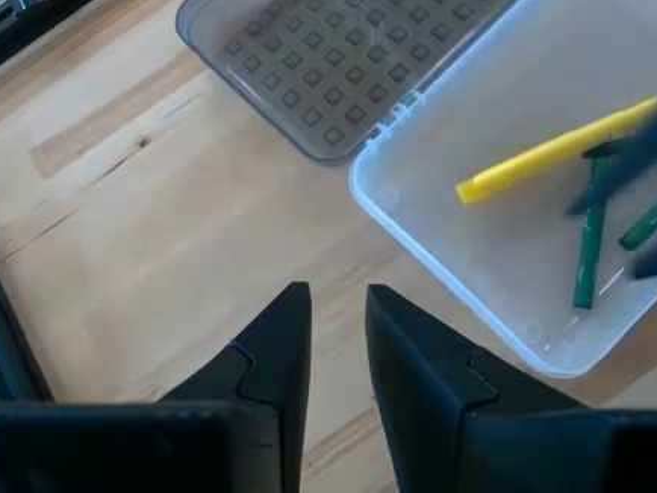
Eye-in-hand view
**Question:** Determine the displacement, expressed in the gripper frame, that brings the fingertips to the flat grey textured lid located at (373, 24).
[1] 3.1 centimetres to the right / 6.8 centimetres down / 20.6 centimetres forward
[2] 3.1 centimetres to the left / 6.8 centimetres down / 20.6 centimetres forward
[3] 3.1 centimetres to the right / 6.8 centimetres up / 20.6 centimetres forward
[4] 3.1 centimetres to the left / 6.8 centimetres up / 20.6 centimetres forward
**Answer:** 3

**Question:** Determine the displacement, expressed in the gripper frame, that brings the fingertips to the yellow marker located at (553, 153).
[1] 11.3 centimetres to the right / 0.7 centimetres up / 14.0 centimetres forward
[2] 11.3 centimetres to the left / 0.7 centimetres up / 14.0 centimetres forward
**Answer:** 1

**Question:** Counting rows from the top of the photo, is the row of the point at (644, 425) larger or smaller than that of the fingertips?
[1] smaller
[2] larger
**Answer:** 2

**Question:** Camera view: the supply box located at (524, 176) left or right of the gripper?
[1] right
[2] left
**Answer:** 1

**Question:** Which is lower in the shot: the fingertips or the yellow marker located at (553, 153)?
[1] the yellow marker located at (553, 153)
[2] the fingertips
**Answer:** 2

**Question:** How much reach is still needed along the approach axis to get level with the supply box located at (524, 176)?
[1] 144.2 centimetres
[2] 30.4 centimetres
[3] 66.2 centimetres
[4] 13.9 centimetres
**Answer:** 4

